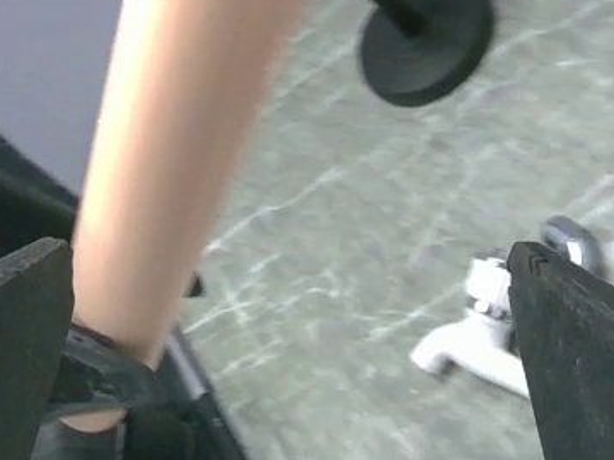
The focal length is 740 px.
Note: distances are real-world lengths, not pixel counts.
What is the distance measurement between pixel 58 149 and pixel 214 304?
0.240m

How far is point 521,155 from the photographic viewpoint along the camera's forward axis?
1.541ft

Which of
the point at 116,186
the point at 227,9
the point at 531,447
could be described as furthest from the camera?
the point at 531,447

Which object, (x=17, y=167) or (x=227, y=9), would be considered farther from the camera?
(x=17, y=167)

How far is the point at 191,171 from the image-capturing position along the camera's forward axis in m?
0.151

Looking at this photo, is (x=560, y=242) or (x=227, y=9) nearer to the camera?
(x=227, y=9)

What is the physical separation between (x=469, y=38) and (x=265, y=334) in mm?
258

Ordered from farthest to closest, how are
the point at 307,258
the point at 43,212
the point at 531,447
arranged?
the point at 307,258 → the point at 531,447 → the point at 43,212

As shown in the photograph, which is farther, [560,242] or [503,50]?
[503,50]

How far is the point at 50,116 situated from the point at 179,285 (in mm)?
550

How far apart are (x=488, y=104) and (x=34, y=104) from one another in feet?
1.331

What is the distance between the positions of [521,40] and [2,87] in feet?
1.426

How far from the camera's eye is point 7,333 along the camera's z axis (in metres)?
0.120

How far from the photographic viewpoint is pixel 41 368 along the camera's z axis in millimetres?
135

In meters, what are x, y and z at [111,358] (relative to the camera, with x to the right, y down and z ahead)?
(-0.048, 0.031, 0.187)

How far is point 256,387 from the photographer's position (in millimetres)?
541

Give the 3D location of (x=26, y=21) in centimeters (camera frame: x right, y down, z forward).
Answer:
(-23.6, -17.5, 60.9)

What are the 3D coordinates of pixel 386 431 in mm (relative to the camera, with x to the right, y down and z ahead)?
(49, 123, 468)

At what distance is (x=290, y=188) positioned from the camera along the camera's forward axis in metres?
0.585

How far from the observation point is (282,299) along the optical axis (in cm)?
55.3

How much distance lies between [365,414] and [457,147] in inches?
7.32

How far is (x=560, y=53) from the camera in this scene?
47.4 centimetres

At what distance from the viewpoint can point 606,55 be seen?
17.92 inches
